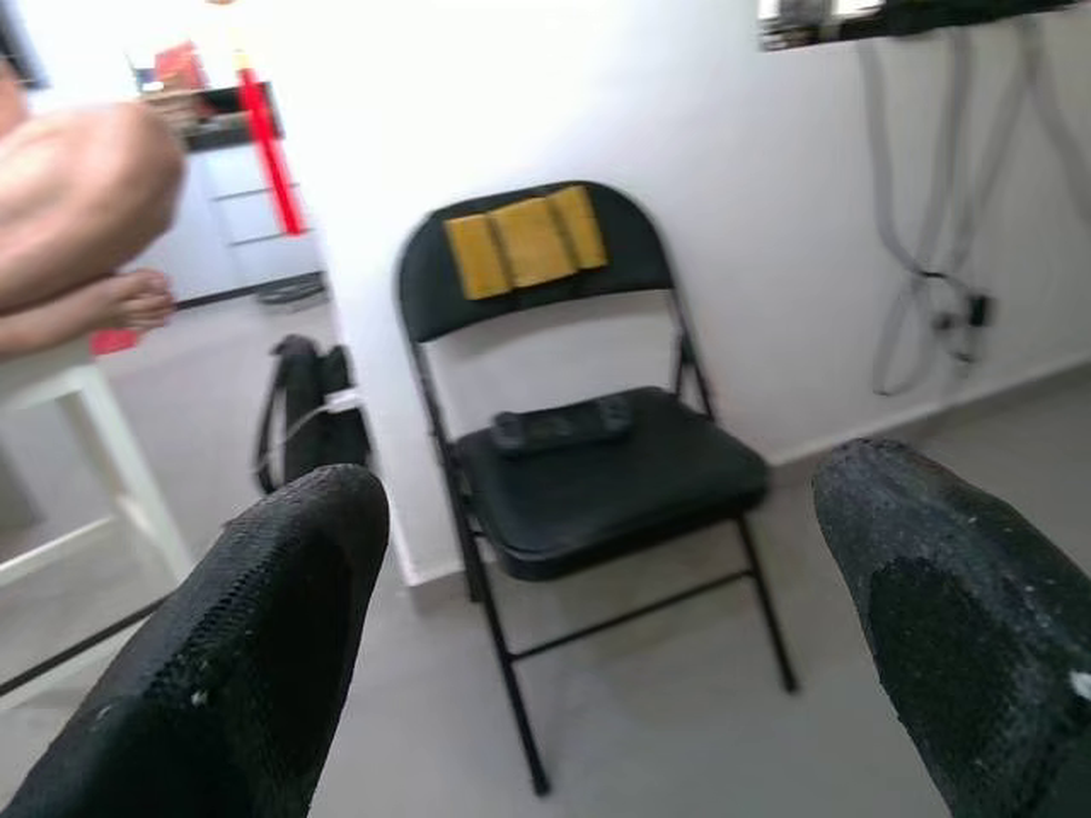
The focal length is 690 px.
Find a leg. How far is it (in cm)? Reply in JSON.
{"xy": [89, 179], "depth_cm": 80.1}
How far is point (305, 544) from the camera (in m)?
0.08
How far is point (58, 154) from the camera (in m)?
0.79
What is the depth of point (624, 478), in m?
0.90
